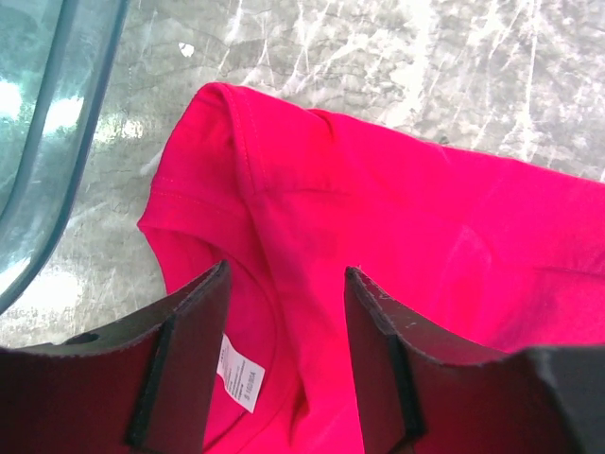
depth from camera for the spot at pixel (309, 308)
I need it in mm. Format: JSON
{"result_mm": 224}

Compare the spot at pixel (448, 340) with the spot at pixel (198, 109): which one is closer to the camera? Format: JSON
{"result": "spot at pixel (448, 340)"}

How long would a straight line from the spot at pixel (248, 159) to the spot at pixel (13, 75) be? I need it in mm. Format: JSON
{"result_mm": 106}

Is it more than 400 mm from the camera to the spot at pixel (13, 75)? Format: JSON
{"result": false}

